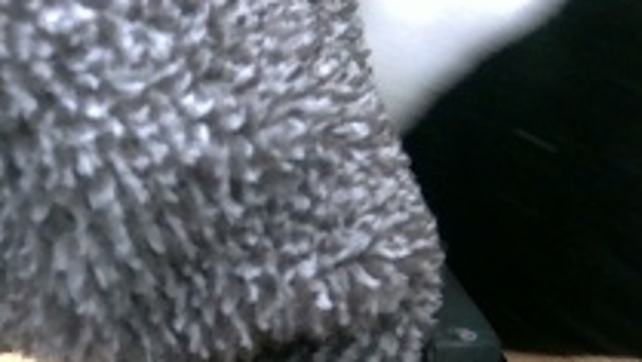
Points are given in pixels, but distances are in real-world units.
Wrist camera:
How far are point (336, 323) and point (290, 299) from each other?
Around 0.6 cm
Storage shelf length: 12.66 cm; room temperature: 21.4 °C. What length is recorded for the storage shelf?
12.66 cm
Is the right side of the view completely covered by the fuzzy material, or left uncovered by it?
Left uncovered by it
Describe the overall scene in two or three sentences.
A grey, shaggy material fills the left and centre of the view very close to the camera. A smooth white shape is at the top, and a dark, nearly black area takes up the right side. A dark greenish object shows near the bottom, with slivers of a light tan surface along the lower edge.
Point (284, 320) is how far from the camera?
Around 6.9 cm
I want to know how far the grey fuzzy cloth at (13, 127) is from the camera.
Around 5.8 cm
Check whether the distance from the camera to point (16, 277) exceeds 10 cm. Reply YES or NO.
NO
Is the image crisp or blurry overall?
Somewhat blurry
